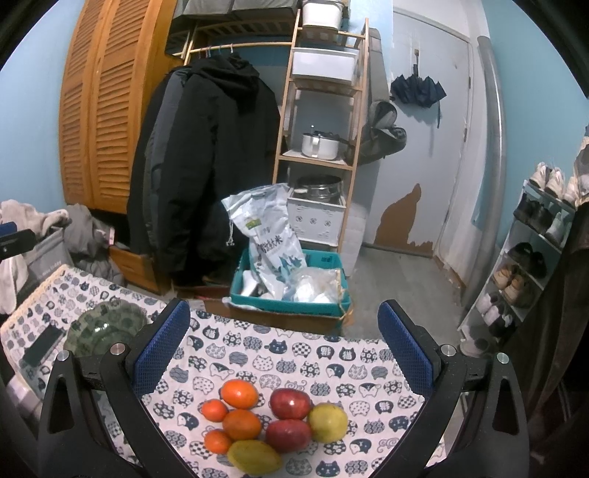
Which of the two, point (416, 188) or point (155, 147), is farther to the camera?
point (416, 188)

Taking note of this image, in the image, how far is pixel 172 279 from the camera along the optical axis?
1.04m

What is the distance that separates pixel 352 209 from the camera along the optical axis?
1.15 meters

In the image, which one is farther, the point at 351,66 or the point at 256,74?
the point at 256,74

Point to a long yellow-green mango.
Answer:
(254,457)

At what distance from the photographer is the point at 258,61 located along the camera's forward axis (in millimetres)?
900

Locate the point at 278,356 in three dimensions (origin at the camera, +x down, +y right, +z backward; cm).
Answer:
(25.6, -1.4, -44.2)

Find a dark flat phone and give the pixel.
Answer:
(42, 345)

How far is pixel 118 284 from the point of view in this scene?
94.2 cm

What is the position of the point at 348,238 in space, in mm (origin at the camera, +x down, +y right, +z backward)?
(5, 355, -1230)

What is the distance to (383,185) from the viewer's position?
1.53 meters

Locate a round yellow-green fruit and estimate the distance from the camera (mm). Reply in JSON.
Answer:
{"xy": [327, 422], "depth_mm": 273}

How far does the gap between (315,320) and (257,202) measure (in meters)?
0.40

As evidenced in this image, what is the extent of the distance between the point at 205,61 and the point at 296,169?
66.5 centimetres

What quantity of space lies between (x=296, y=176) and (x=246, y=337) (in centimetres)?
84.2

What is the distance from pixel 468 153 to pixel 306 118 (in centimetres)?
131.8

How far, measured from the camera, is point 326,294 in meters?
0.66

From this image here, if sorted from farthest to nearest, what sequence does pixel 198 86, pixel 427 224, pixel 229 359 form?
pixel 427 224, pixel 198 86, pixel 229 359

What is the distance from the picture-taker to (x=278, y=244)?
2.471ft

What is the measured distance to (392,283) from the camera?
1365mm
